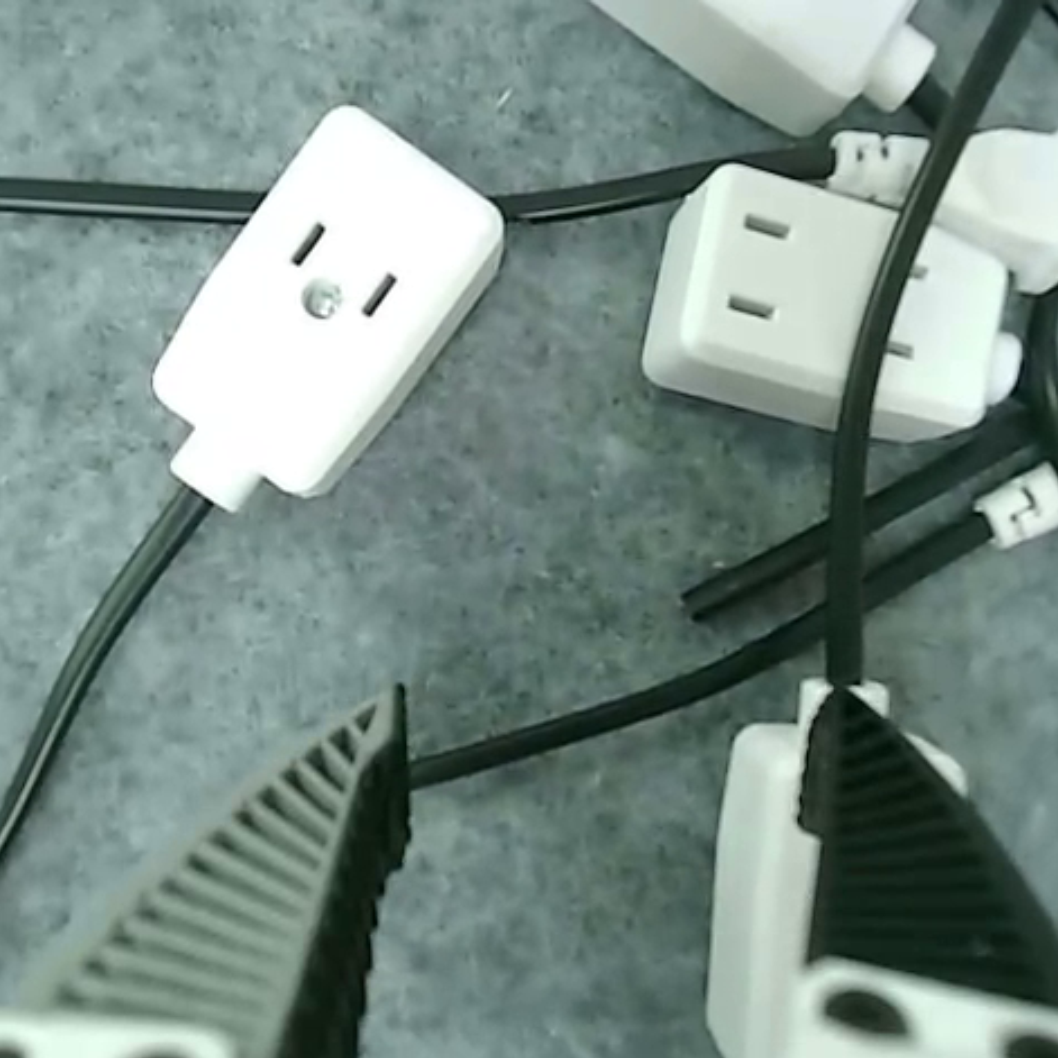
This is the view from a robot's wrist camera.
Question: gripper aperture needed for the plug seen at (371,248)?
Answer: 2.6 cm.

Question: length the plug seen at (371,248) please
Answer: 4.8 cm.

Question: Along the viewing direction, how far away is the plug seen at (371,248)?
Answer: 12.1 cm.

